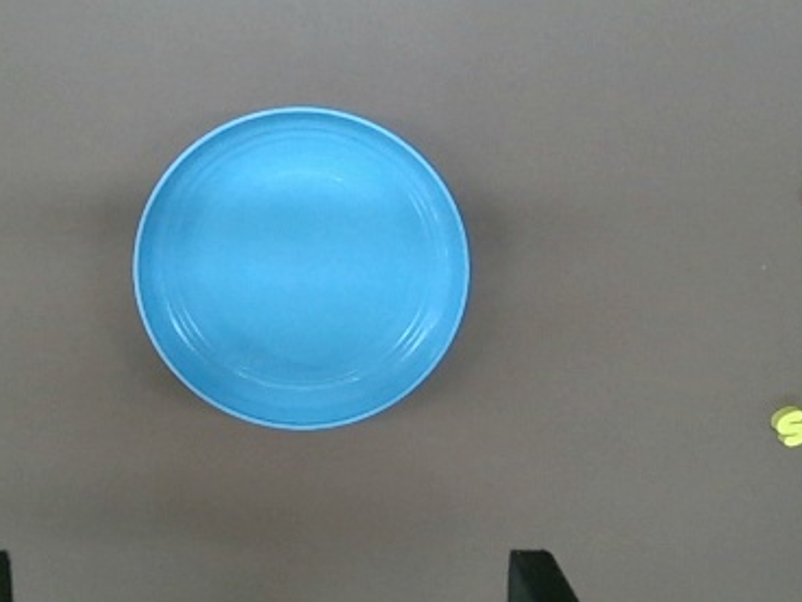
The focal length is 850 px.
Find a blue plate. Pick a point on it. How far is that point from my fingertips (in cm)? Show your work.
Where the fingertips would meet: pixel (262, 569), depth ≈ 16.4 cm
Blue plate: pixel (301, 246), depth ≈ 51.1 cm
Ahead = object depth - fingertip depth = 51.1 - 16.4 = 34.7 cm
Right of the fingertips ≈ 0.2 cm
Down from the fingertips ≈ -6.5 cm
Total distance = √(ahead² + right² + down²) = √(34.7² + 0.2² + (-6.5)²) = 35.3 cm
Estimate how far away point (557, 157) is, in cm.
50.3
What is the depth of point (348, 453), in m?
0.551
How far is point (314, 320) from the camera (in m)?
0.522
